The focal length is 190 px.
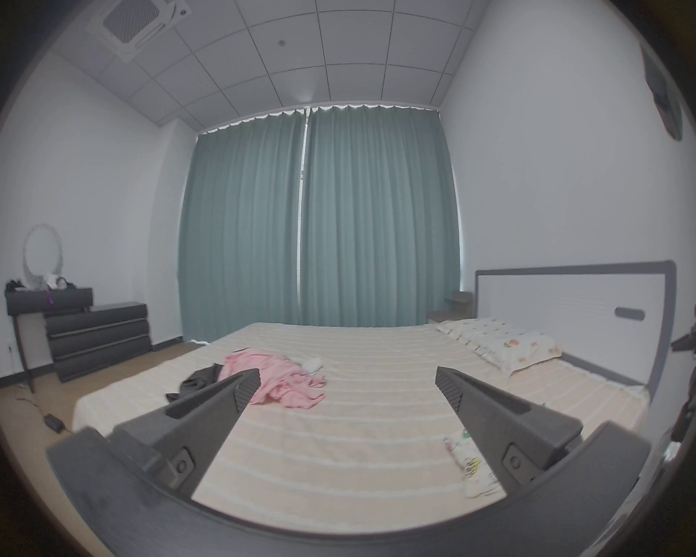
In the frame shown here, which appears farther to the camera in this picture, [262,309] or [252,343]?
[262,309]

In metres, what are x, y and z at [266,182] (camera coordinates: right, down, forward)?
(-0.866, -1.038, 1.811)

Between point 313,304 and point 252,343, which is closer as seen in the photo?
point 252,343

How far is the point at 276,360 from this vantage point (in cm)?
63.7

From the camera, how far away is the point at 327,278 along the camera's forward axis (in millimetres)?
1804

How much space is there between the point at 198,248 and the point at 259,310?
1084 millimetres

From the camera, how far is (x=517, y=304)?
0.941m

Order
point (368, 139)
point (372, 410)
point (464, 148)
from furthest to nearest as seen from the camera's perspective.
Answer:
point (368, 139) > point (464, 148) > point (372, 410)

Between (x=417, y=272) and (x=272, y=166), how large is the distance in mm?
1916

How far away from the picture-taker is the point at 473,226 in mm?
1489

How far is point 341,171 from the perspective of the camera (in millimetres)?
1791

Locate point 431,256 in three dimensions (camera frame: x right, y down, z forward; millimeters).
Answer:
(860, -224, 1791)

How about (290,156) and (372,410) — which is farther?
(290,156)

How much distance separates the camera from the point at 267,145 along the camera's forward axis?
5.964 feet

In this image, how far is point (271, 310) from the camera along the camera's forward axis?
1807 mm

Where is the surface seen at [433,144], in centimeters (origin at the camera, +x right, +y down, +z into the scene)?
(99.3, -152.5, 174.2)

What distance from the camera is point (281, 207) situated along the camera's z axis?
180.1 centimetres

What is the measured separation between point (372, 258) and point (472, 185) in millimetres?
1178

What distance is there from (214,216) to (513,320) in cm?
294.7

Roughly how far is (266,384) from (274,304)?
135.4 centimetres

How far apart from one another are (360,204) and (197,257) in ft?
6.412

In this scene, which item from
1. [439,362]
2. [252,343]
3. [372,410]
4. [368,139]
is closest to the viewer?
[372,410]

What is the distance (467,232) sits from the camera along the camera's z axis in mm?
1605
